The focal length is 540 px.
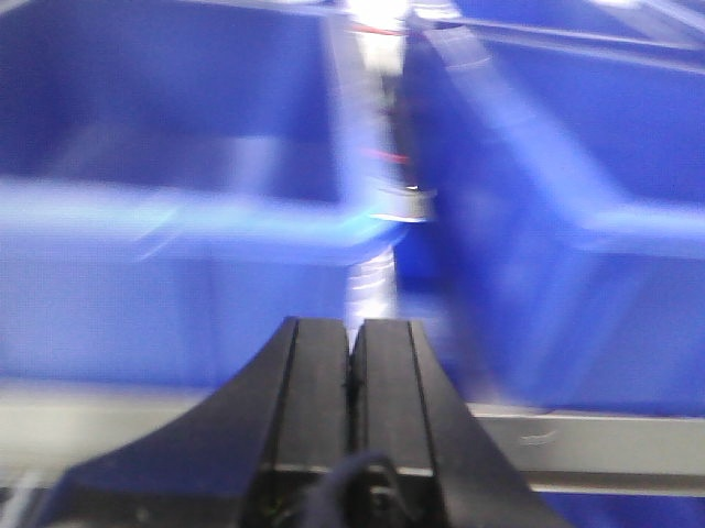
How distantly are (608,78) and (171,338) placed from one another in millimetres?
511

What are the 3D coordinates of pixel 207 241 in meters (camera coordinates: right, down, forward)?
(-0.065, 0.001, 0.266)

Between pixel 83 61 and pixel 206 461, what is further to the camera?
pixel 83 61

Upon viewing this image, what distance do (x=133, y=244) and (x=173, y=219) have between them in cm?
2.4

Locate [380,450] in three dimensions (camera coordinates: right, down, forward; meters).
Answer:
(0.006, 0.030, 0.079)

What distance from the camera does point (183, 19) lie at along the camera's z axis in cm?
60.9

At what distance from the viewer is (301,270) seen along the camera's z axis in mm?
278

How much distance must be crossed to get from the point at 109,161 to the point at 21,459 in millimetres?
347

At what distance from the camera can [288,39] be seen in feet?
2.02

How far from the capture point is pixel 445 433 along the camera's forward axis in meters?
0.08

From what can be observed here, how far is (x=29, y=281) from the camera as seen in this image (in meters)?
0.28

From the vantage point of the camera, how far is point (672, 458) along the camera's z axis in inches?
15.80

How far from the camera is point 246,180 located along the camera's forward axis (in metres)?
0.61

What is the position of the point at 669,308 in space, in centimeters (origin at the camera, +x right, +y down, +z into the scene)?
(19.0, 4.0, 31.6)

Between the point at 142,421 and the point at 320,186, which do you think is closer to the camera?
the point at 142,421

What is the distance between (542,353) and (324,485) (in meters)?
0.30

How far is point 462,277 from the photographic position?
0.48 meters

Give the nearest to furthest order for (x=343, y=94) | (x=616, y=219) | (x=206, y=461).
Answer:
(x=206, y=461)
(x=616, y=219)
(x=343, y=94)

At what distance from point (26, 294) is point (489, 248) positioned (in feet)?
0.99

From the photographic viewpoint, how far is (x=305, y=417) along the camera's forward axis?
8.6 cm

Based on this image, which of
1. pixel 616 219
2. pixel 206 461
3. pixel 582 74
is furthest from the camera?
pixel 582 74

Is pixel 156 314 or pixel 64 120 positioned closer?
pixel 156 314

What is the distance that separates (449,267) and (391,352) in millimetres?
412
